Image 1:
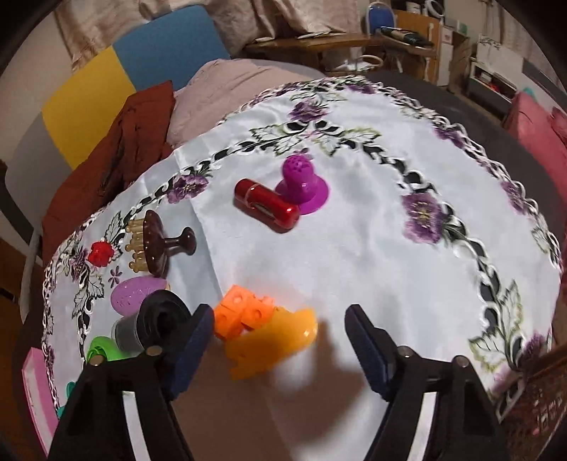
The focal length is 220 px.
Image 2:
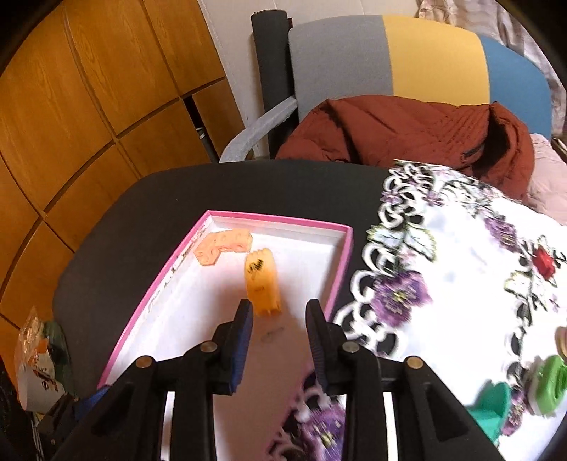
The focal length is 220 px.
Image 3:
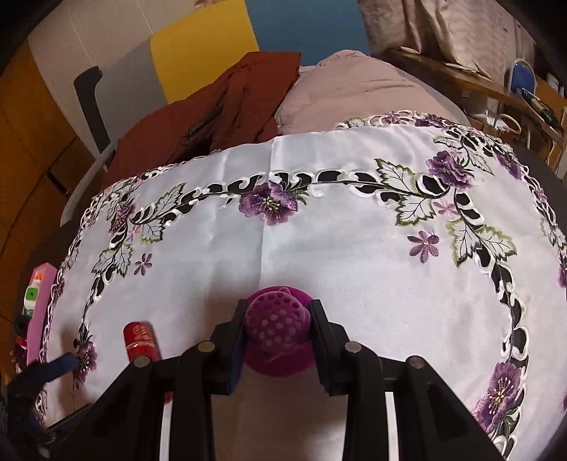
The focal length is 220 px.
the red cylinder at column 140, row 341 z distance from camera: 13.6 cm.
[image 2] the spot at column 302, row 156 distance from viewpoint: 56.8 cm.
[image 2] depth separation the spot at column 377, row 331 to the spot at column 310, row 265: 5.9 cm.
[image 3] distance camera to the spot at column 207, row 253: 19.0 cm.
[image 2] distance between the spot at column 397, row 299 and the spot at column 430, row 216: 11.9 cm.
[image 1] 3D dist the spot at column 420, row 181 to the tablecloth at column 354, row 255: 12.2 cm.
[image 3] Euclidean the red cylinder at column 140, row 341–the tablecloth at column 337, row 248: 17.4 cm.
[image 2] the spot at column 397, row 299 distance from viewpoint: 16.6 cm.
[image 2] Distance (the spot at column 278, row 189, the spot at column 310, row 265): 15.1 cm.
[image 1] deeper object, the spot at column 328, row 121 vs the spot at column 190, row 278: The spot at column 328, row 121.
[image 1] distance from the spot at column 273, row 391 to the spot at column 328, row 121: 32.4 cm.
